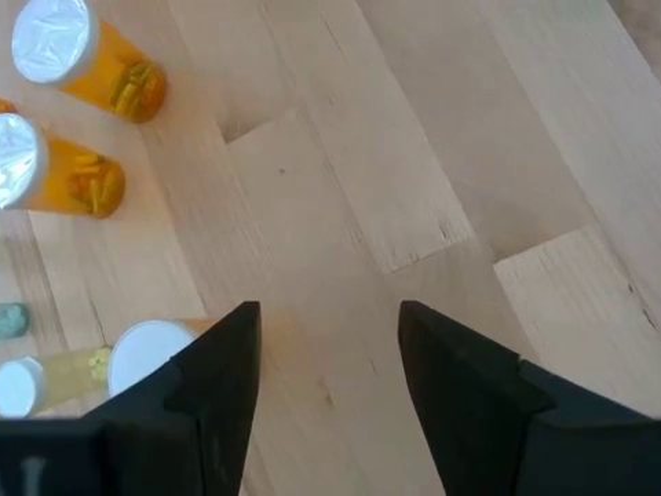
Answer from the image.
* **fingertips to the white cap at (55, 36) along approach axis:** 12.1cm
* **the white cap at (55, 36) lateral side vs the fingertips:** left
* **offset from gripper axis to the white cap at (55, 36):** 11.7cm to the left, 7.5cm up
